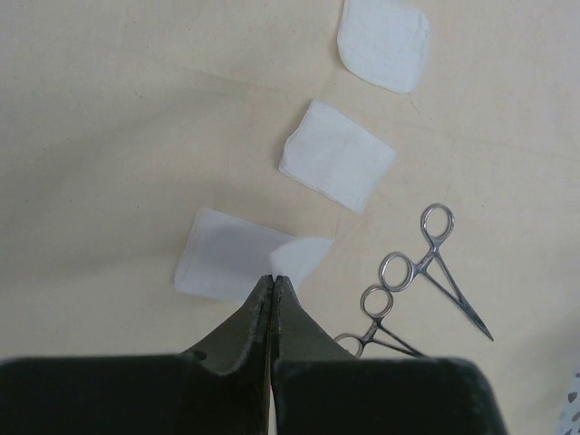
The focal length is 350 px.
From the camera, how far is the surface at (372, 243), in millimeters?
In this image, the depth of the surface at (372, 243) is roughly 242 millimeters.

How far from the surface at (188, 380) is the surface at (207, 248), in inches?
The distance separating the surface at (207, 248) and the surface at (188, 380) is roughly 6.6 inches.

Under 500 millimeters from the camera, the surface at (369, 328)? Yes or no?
yes

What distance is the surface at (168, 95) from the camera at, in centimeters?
Seen from the camera, the surface at (168, 95) lies at a depth of 17.1 centimeters.

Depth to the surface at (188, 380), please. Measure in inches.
The depth of the surface at (188, 380) is 1.3 inches.

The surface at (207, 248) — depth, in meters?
The camera is separated from the surface at (207, 248) by 0.197 meters.

